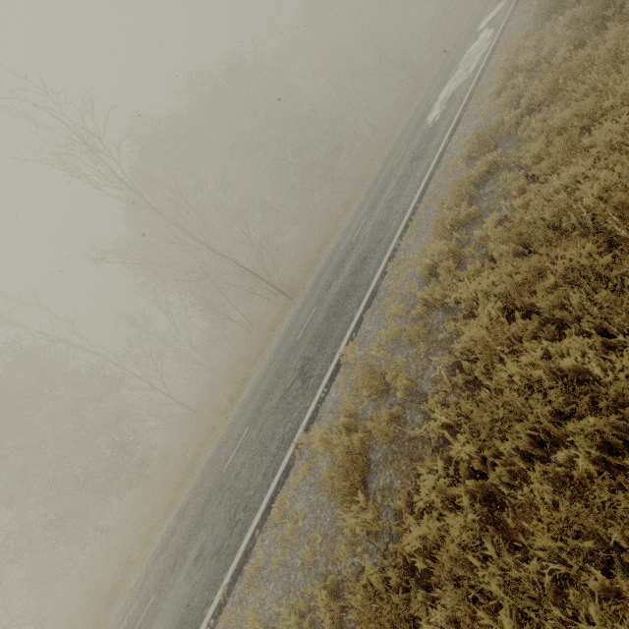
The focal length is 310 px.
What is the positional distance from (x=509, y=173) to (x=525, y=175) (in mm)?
428

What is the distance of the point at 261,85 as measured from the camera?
31.9 metres

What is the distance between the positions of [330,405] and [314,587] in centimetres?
334

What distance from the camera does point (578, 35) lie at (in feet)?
23.0

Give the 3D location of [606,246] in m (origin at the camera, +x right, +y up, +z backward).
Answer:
(3.51, 0.82, -3.78)

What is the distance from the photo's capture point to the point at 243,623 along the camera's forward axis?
5488 millimetres

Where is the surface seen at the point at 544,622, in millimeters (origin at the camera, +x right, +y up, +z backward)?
(1768, -2363, -2412)

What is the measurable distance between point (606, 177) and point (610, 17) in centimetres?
630

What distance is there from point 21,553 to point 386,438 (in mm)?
22937

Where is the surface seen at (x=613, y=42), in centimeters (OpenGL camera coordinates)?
(569, 516, -598)

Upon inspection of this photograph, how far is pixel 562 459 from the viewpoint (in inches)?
119

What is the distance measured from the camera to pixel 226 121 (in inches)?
1155

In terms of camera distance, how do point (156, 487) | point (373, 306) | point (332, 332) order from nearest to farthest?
point (373, 306)
point (332, 332)
point (156, 487)

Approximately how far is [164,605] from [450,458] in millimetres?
8593

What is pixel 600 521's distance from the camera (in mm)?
2469

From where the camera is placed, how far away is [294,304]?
55.8ft

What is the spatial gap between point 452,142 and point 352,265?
5.51 metres

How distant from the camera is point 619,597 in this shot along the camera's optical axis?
240 centimetres

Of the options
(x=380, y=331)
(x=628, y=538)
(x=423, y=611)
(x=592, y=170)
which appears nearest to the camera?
(x=628, y=538)

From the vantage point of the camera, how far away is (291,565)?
17.5 ft

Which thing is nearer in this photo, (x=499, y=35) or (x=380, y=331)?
(x=380, y=331)

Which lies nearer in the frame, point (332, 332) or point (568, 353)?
point (568, 353)

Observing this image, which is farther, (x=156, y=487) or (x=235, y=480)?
(x=156, y=487)
